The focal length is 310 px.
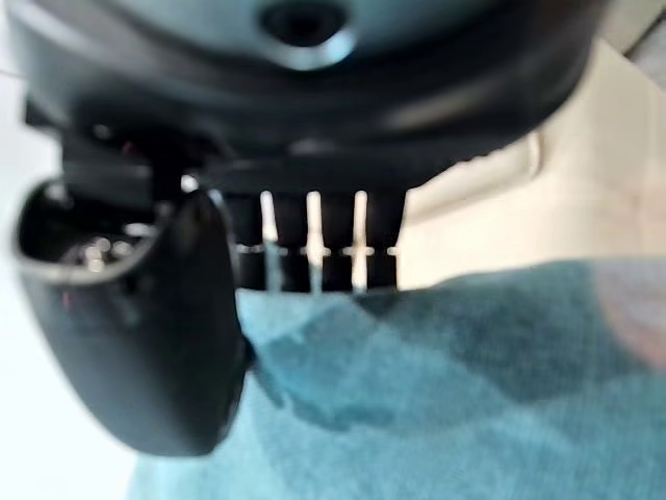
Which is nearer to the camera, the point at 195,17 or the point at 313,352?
the point at 195,17

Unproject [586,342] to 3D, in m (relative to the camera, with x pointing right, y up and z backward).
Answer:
(0.071, -0.023, -0.087)

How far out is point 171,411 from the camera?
3.30 inches

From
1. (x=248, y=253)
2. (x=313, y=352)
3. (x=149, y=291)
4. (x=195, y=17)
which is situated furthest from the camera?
(x=248, y=253)

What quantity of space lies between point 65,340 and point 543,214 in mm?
494

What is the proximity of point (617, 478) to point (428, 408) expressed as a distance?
4.3cm

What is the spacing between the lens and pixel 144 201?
6.2cm

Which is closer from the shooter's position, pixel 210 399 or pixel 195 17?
pixel 195 17

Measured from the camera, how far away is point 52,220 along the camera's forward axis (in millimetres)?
66

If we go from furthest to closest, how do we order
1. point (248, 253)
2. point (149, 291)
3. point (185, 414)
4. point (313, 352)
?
1. point (248, 253)
2. point (313, 352)
3. point (185, 414)
4. point (149, 291)

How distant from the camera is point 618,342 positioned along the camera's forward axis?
0.277ft

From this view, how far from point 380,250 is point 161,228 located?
0.10 meters

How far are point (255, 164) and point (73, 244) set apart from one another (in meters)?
0.04

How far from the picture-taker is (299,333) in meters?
0.11

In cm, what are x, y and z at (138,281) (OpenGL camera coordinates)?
(-3.8, -0.4, -6.2)

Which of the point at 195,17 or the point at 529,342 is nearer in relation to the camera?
the point at 195,17

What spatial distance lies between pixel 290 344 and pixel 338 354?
0.058ft

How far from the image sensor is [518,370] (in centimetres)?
8.8

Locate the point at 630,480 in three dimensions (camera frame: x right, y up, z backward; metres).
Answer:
(0.067, -0.050, -0.068)

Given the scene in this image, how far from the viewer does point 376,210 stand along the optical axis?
0.413ft

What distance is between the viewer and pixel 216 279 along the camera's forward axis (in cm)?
8.4

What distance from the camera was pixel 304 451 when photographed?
97 mm

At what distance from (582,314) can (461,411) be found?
0.05 metres
